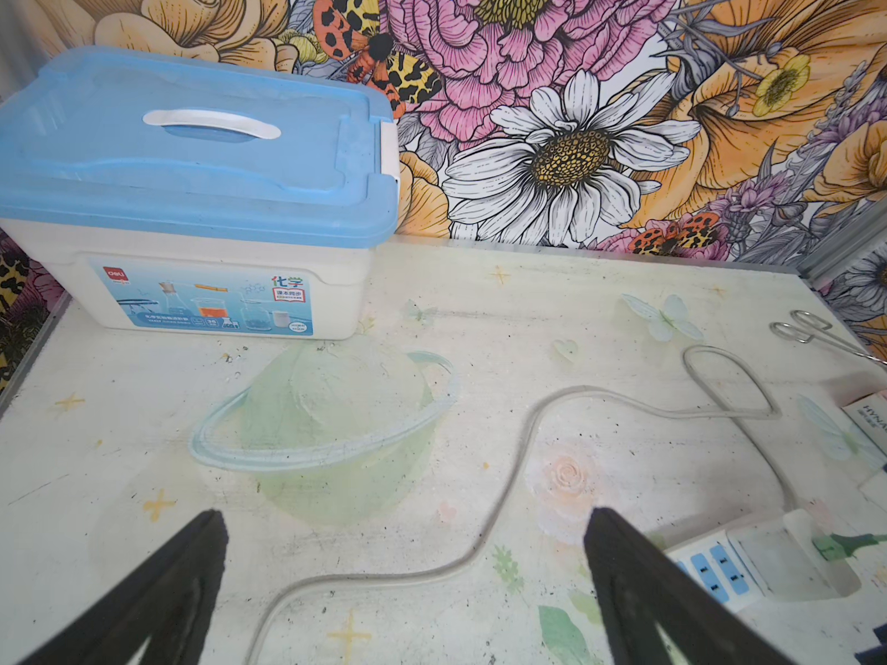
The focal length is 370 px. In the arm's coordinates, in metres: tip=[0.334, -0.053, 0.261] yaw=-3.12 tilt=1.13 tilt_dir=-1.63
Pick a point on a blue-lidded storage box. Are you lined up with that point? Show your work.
Blue-lidded storage box: at (194, 188)
Going straight down, the gripper lands at: (360, 598)
Error right in the image ≈ -0.154 m
Error up in the image ≈ 0.236 m
Image right, in the arm's axes = (cos(yaw), sin(yaw)) = (cos(-3.12), sin(-3.12)) = (-1.000, -0.022)
Image up, in the arm's axes = (-sin(yaw), cos(yaw)) = (0.022, -1.000)
Move = error right * image right + error up * image up = -0.154 * (-1.000, -0.022) + 0.236 * (0.022, -1.000) = (0.159, -0.233) m
Goal = tip + move = (0.334, -0.053) + (0.159, -0.233) = (0.493, -0.286) m
Length of the move = sqrt(0.159^2 + (-0.233)^2) = 0.282 m
Lined up (within 0.02 m)? 0.282 >= 0.02, so no
